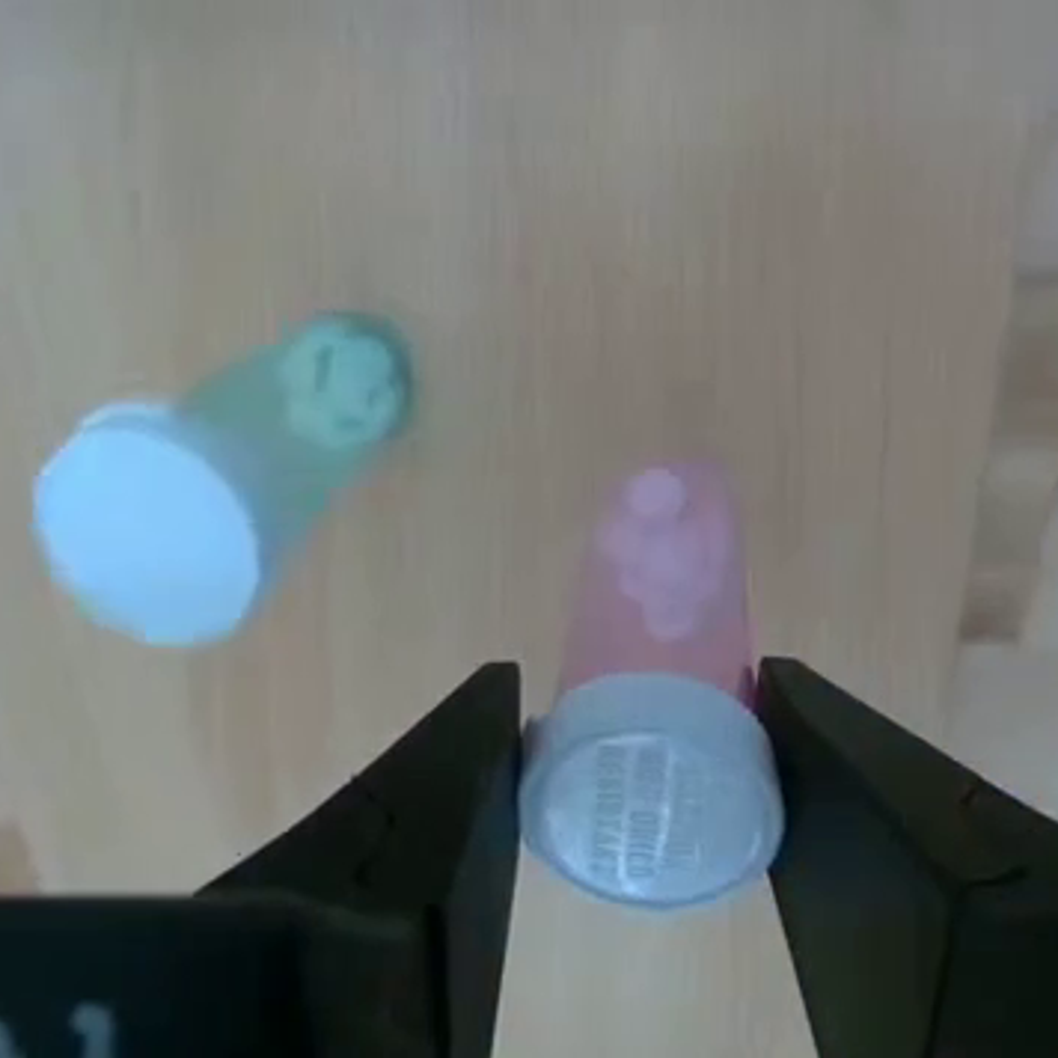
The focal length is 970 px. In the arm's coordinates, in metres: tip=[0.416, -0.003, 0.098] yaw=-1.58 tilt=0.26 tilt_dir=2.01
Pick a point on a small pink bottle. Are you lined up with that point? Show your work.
Small pink bottle: pixel (649, 792)
Spot straight below the gripper: (626, 702)
Gap right in the picture: about 0.005 m
Gap up in the picture: about 0.007 m, after correcting for the viewing angle (in raw pixels, the point is below the landing spot)
Picture right, in the arm's axes = (cos(yaw), sin(yaw)) = (cos(-1.58), sin(-1.58)) = (-0.009, -1.000)
Picture up, in the arm's axes = (-sin(yaw), cos(yaw)) = (1.000, -0.009)
Move = gap right * picture right + gap up * picture up = 0.005 * (-0.009, -1.000) + 0.007 * (1.000, -0.009) = (0.007, -0.005) m
Target = tip + move = (0.416, -0.003) + (0.007, -0.005) = (0.423, -0.008) m
Distance to move = sqrt(0.007^2 + (-0.005)^2) = 0.009 m
Lined up (within 0.02 m)? 0.009 < 0.02, so yes
